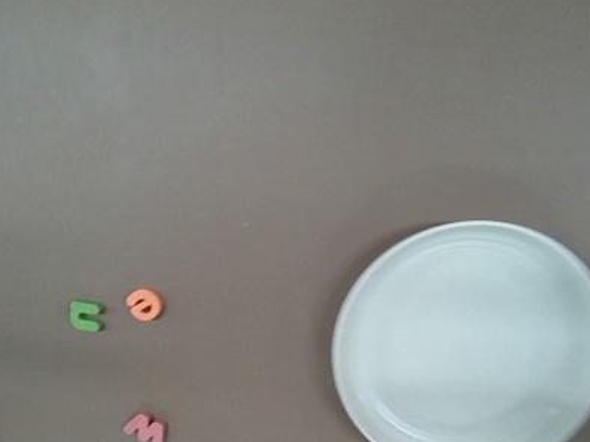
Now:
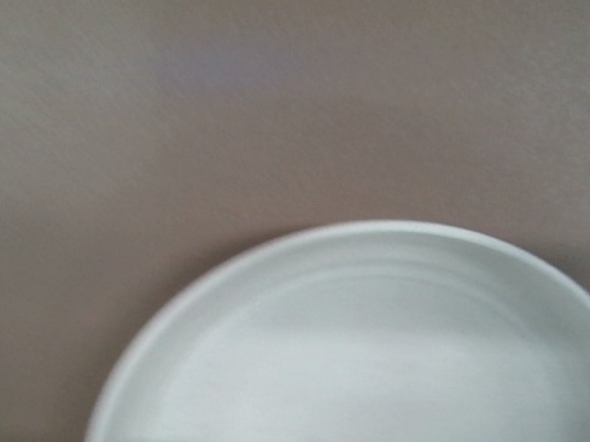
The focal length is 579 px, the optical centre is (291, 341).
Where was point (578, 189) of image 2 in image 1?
[575, 203]
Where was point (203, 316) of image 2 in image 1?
[394, 263]
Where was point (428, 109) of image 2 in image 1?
[500, 168]
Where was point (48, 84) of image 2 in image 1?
[330, 162]
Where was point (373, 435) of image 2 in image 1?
[471, 323]
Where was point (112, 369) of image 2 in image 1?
[347, 290]
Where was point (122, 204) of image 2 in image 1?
[358, 214]
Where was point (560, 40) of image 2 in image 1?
[563, 136]
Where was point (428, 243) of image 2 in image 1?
[499, 230]
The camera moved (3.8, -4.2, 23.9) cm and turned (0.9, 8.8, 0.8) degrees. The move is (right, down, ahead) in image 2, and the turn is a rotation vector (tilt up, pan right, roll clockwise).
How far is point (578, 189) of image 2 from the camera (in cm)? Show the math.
Match in image 1: (575, 203)
Lens distortion: small
With the camera's turn undone = (575, 203) rotated by (-0.9, -8.8, -0.8) degrees = (469, 217)
Shift in x = 469 - 578 = -109 px
Pixels from centre = 469 - 291 = 178 px
Depth = (focal length · move right - pixels from centre · move ahead) / shift = (579 · 3.8 - 178 · 23.9) / (-109) = (2200.2 - 4254.2) / (-109) = -2054 / (-109) = 18.8 cm
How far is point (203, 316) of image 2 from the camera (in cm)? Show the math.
Match in image 1: (394, 263)
Lens distortion: small
With the camera's turn undone = (394, 263) rotated by (-0.9, -8.8, -0.8) degrees = (303, 273)
Shift in x = 303 - 203 = 100 px
Pixels from centre = 303 - 291 = 12 px
Depth = (focal length · move right - pixels from centre · move ahead) / shift = (579 · 3.8 - 12 · 23.9) / 100 = (2200.2 - 286.8) / 100 = 1913.4 / 100 = 19.1 cm
